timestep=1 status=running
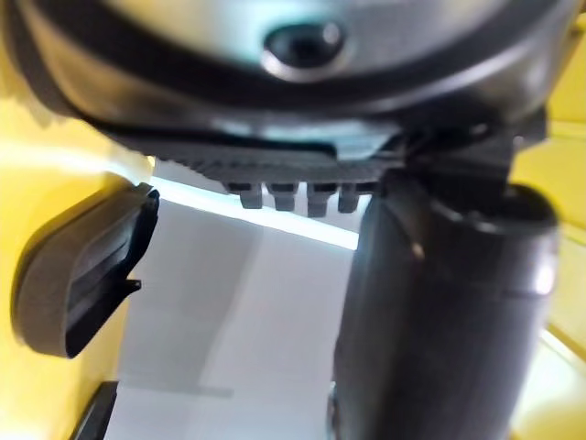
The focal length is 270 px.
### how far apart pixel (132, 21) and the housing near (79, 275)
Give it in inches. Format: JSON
{"result_in": 3.3}

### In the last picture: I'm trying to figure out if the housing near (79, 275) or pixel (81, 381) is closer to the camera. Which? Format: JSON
{"result": "housing near (79, 275)"}

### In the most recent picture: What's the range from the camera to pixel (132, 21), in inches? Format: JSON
{"result_in": 2.2}

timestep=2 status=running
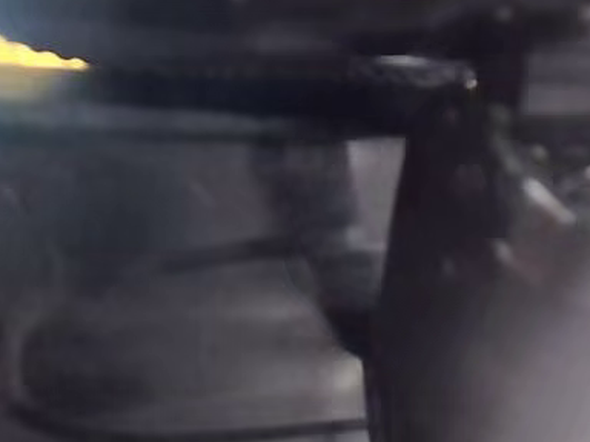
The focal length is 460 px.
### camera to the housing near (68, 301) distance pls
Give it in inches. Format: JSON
{"result_in": 3.3}

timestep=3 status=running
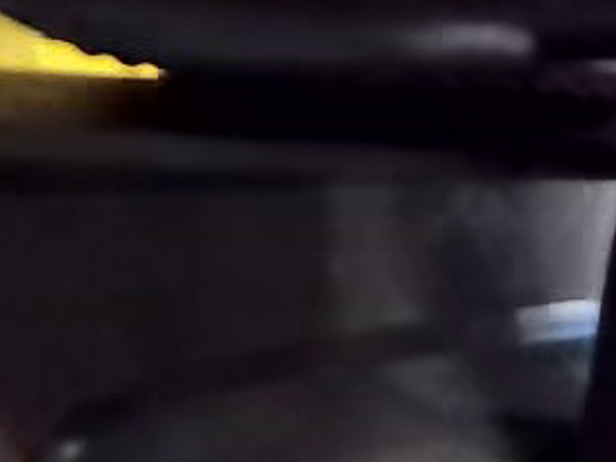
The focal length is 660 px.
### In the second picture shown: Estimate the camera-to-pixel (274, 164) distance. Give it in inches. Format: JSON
{"result_in": 3.9}

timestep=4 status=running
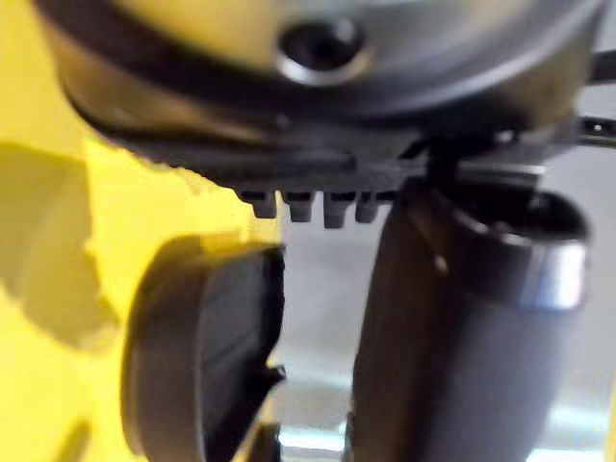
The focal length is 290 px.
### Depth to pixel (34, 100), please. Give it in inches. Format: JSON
{"result_in": 3.7}

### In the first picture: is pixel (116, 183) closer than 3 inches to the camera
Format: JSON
{"result": false}

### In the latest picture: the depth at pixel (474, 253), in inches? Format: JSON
{"result_in": 1.7}

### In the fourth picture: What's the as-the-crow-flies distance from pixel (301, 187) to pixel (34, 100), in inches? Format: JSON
{"result_in": 3.8}

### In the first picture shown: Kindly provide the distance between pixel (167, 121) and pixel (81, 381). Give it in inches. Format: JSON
{"result_in": 6.4}

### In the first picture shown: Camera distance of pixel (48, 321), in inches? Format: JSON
{"result_in": 3.7}

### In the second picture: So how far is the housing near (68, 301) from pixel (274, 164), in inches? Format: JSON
{"result_in": 1.8}

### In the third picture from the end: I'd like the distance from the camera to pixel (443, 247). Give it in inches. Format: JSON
{"result_in": 2.4}

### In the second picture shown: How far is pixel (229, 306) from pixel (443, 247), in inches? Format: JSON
{"result_in": 2.1}

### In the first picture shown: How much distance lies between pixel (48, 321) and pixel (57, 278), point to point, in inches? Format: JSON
{"result_in": 0.7}

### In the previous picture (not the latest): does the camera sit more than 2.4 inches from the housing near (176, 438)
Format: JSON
{"result": true}

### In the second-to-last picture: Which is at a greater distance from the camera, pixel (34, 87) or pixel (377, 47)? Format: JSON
{"result": "pixel (34, 87)"}

